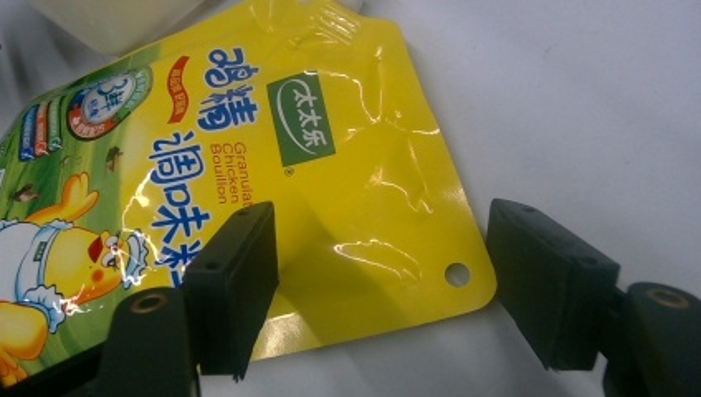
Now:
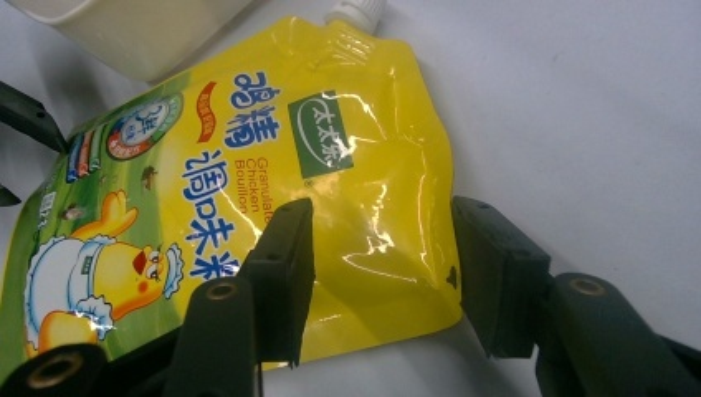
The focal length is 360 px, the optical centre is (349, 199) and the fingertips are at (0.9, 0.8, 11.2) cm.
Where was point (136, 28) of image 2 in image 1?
out of view
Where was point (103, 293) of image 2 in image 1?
[54, 282]
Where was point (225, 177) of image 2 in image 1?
[200, 163]
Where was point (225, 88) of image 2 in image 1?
[199, 64]
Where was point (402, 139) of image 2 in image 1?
[387, 125]
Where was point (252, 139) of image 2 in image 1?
[228, 122]
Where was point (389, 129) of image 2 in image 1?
[374, 115]
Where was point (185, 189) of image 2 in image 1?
[152, 171]
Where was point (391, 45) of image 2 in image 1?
[377, 24]
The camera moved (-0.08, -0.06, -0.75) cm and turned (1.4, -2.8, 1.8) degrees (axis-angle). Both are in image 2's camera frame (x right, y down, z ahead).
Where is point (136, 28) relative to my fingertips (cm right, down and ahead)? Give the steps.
In image 1: out of view, so can't triangulate
Estimated depth: about 16.4 cm
Right of the camera = (x - centre x) * depth / focal length = (136 - 349) * 16.4 / 360 = -9.7 cm
Down from the camera = (y - centre y) * depth / focal length = (28 - 199) * 16.4 / 360 = -7.8 cm
Offset = (right, down, depth) - fingertips = (-9.7, -7.8, 16.4) - (0.9, 0.8, 11.2) = (-10.6, -8.6, 5.2) cm
Would closing now pinch that exact spot? no
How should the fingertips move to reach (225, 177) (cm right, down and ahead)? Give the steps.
In image 1: (200, 163)
Lens distortion: small
Corrected for the turn = (200, 163) rotated by (-1.4, 2.8, -1.8) degrees = (220, 177)
Parallax in x = 220 - 225 = -5 px, too small to triangulate
Estimated depth: about 13.7 cm
Right of the camera = (x - centre x) * depth / focal length = (225 - 349) * 13.7 / 360 = -4.7 cm
Down from the camera = (y - centre y) * depth / focal length = (177 - 199) * 13.7 / 360 = -0.8 cm
Offset = (right, down, depth) - fingertips = (-4.7, -0.8, 13.7) - (0.9, 0.8, 11.2) = (-5.6, -1.6, 2.5) cm
Would closing now pinch that exact spot? no
